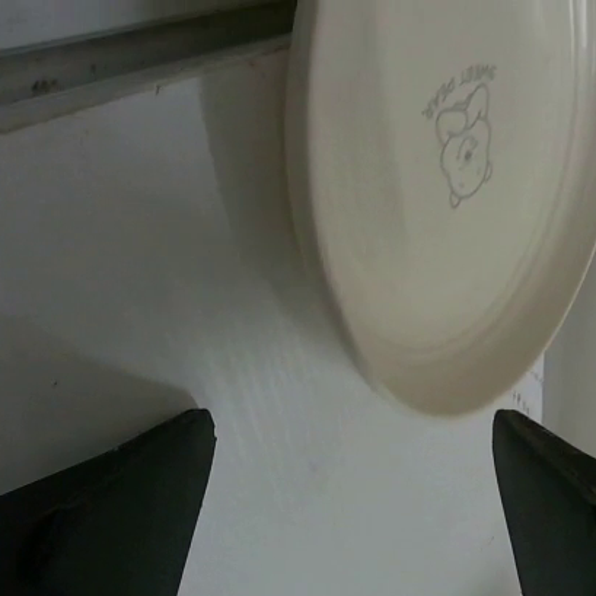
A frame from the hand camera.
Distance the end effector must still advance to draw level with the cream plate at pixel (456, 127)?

10 cm.

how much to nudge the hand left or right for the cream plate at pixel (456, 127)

Right by 3 cm.

